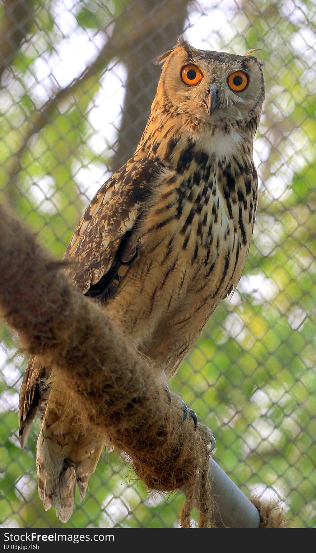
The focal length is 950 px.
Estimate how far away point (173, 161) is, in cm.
93.9
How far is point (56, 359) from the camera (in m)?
0.683
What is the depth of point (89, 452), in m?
1.005
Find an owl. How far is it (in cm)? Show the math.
Pixel: (159, 239)
Opposite edges: (46, 508), (251, 50)
Size in pixels = sqrt((251 - 46)**2 + (508 - 50)**2) = 502 px
Physical size ~ 50.0 cm
Depth = focal length * physical size / size in pixels = 950 * 50.0 / 502 = 94.6 cm
